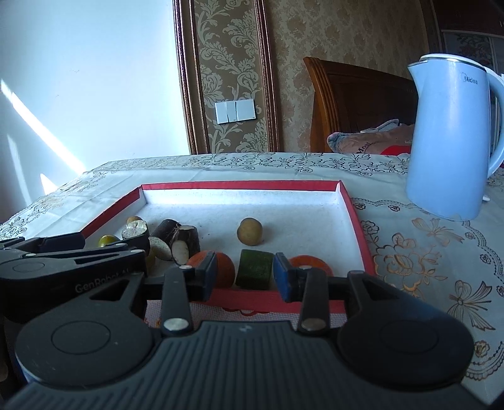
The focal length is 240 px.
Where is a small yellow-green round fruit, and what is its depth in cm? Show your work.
Pixel: (249, 232)
Endpoints: (237, 230), (262, 233)
Span in pixels = √((262 - 237)² + (233 - 230)²) = 25 px
Physical span ≈ 2.6 cm
Distance from the camera = focal length × physical span / span in pixels = 240 × 2.6 / 25 = 25.0 cm
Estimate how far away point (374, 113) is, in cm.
122.5
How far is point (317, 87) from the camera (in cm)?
103.5
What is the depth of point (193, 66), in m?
0.802
